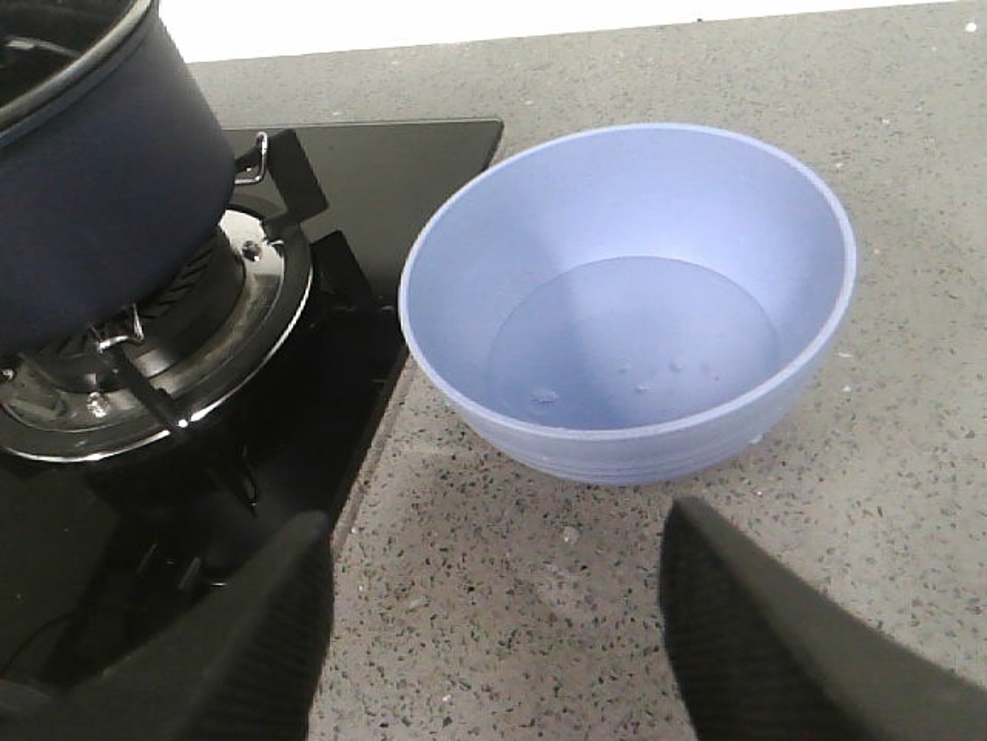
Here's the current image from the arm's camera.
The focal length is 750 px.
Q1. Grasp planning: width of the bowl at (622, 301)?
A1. 139 mm

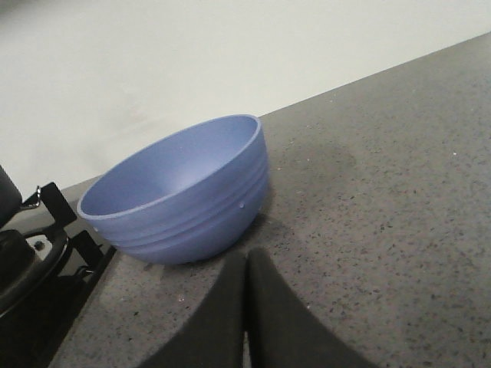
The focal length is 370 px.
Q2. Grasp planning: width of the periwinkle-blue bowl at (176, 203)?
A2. 119 mm

